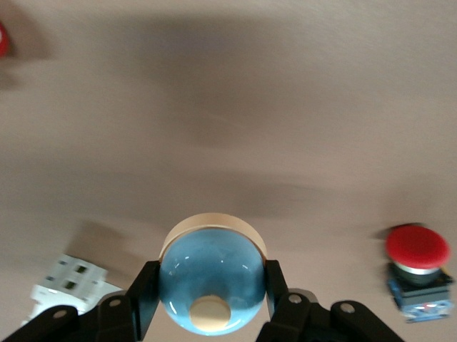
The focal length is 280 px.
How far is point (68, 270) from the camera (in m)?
0.241
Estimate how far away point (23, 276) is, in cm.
26.8
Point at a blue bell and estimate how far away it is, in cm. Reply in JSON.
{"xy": [213, 278], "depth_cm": 12.8}
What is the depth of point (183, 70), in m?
0.169
